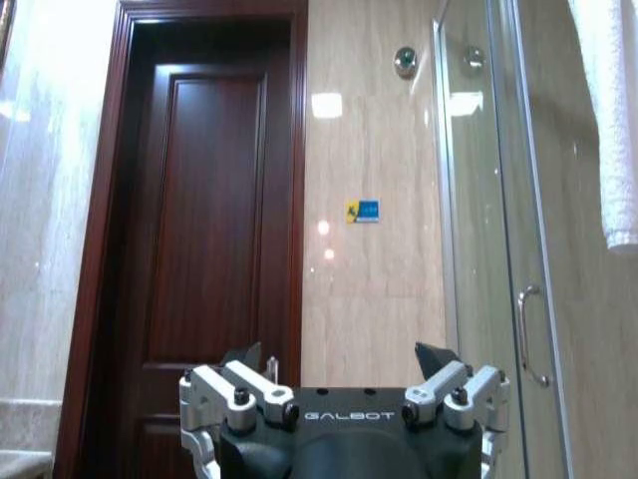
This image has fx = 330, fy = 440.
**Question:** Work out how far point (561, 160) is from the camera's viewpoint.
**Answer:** It's roughly 72.1 centimeters from the lens.

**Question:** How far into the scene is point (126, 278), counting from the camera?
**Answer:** 125.9 centimeters.

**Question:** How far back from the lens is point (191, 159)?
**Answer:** 133.9 centimeters, roughly.

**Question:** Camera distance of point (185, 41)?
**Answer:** It's 139.6 centimeters away.

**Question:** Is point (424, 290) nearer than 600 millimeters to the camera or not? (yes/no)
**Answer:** No

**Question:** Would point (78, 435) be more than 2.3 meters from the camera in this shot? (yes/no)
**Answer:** No

